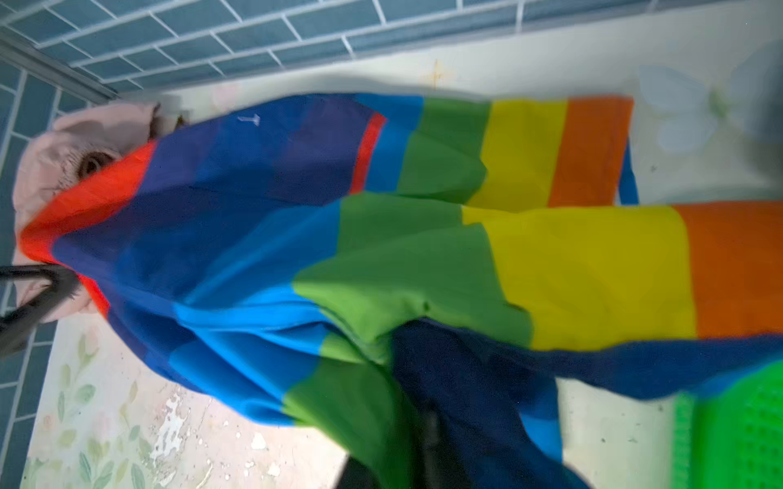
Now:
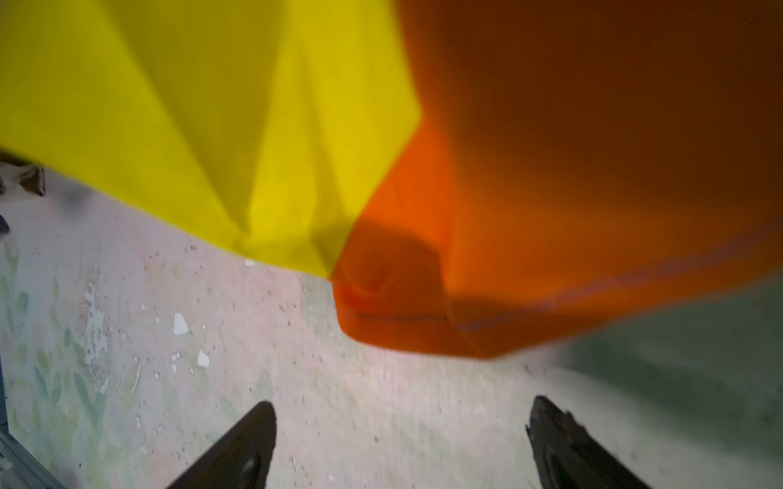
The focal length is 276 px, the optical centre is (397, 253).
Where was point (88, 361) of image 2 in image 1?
[154, 456]
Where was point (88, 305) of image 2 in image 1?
[168, 410]
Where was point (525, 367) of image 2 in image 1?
out of view
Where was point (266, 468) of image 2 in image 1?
on the gripper
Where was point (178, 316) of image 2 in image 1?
[258, 434]
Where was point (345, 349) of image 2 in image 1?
hidden
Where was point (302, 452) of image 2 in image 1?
out of view
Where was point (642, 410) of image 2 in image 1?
out of view
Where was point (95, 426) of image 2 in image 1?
out of view
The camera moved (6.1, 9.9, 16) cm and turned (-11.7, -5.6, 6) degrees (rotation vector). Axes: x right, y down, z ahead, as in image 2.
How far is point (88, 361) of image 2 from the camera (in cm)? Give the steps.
Same point in image 1: (154, 456)
Lens distortion: small, but non-square pixels can throw off triangulation
Depth by eye ≈ 29.3 cm
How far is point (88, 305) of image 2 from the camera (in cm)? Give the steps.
Same point in image 1: (168, 410)
Lens distortion: small, but non-square pixels can throw off triangulation
Depth by eye ≈ 28.3 cm
